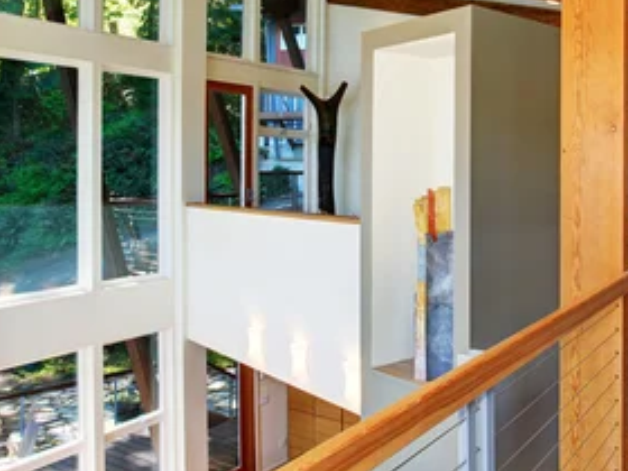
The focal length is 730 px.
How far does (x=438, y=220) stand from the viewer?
450cm

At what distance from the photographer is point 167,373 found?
24.1ft

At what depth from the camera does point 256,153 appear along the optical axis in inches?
322

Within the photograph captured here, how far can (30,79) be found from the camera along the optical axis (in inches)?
239

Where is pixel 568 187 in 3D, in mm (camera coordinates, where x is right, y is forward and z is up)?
(987, 2709, 186)

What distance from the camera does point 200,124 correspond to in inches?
288

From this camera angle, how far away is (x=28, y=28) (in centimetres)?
593

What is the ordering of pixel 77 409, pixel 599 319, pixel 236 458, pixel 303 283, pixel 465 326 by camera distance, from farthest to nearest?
pixel 236 458, pixel 77 409, pixel 303 283, pixel 465 326, pixel 599 319

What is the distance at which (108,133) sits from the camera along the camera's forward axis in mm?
6715

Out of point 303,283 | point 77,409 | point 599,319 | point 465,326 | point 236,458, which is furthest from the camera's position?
point 236,458

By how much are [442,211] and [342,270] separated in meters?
1.03

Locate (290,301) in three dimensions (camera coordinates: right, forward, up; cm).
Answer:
(-16, 583, -51)

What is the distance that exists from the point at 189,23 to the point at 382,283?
3.72 meters

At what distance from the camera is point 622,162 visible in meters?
2.57

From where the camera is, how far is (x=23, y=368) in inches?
246

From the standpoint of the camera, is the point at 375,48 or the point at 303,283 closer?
the point at 375,48

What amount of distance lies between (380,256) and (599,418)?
229 cm

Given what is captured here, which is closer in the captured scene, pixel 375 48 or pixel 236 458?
pixel 375 48

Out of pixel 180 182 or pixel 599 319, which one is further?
pixel 180 182

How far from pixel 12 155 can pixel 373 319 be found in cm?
319

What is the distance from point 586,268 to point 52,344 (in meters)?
4.91

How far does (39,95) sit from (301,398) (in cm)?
467

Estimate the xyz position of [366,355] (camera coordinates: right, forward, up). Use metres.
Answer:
(0.36, 4.88, -0.79)
